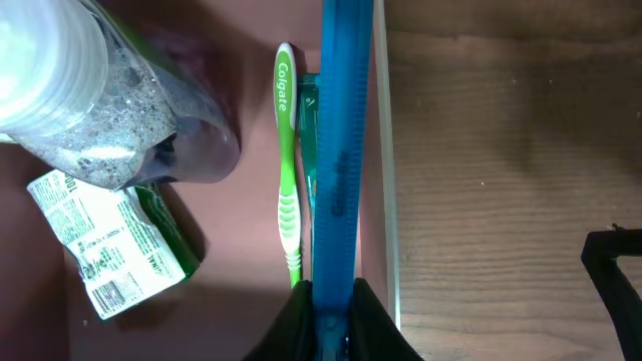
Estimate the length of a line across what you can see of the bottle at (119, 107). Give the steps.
True span ≈ 5.4 cm
Edge pixels: (119, 22), (119, 188)
Apparent span = 188 - 22 = 166 px
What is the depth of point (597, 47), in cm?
19.9
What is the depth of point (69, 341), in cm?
20.2
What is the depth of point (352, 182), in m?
0.07
